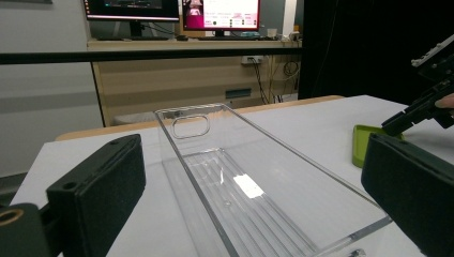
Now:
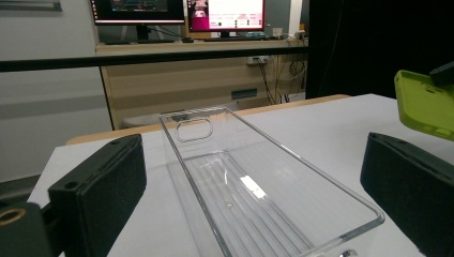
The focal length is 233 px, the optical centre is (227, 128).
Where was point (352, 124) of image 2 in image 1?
[348, 124]
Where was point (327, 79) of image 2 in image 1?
[320, 81]
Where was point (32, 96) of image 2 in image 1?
[19, 91]
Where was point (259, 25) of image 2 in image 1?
[254, 25]
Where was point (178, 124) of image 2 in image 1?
[174, 121]
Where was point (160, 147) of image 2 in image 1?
[154, 144]
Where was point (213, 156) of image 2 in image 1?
[210, 154]
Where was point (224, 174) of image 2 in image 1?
[220, 172]
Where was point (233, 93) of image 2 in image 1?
[227, 93]
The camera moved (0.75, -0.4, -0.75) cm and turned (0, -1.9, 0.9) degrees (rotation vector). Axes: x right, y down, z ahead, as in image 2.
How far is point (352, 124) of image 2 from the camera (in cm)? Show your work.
Same point in image 1: (348, 124)
Lens distortion: small
Without the rotation = (348, 124) rotated by (0, 1.9, -0.9) degrees = (358, 122)
Parallax in x = 358 - 352 = 6 px, too small to triangulate
Depth by eye ≈ 47.4 cm
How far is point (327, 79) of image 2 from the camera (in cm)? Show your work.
Same point in image 1: (320, 81)
Lens distortion: small
Without the rotation = (320, 81) rotated by (0, 1.9, -0.9) degrees = (328, 79)
Parallax in x = 328 - 327 = 1 px, too small to triangulate
Depth by eye ≈ 156.1 cm
